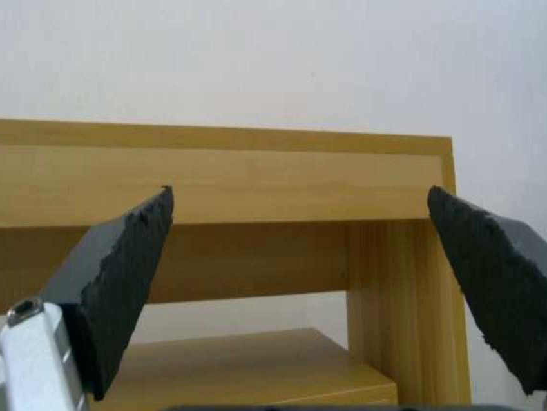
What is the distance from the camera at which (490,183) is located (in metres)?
1.417

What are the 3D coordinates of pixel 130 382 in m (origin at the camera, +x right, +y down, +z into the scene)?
(-0.253, 0.235, 0.558)

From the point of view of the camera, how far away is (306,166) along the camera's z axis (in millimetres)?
442

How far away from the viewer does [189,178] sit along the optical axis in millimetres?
399

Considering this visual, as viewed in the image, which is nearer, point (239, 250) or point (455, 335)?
point (455, 335)

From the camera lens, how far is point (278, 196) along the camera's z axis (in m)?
0.428

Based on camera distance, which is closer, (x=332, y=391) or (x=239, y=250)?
(x=332, y=391)

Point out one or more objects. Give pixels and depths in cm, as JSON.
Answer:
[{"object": "wooden counter", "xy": [225, 174], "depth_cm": 41.2}]

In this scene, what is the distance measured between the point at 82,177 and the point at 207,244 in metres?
0.363

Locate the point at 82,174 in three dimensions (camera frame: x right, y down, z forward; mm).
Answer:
(-226, -28, 372)

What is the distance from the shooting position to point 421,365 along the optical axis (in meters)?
0.530

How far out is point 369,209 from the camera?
18.11 inches

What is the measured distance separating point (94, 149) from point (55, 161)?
4.3 cm

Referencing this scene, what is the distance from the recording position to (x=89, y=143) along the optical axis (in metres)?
0.376

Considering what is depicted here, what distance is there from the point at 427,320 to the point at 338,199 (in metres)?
0.233

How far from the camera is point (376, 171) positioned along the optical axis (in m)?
0.469

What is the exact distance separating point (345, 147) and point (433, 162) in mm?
154

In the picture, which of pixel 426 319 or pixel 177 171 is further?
pixel 426 319
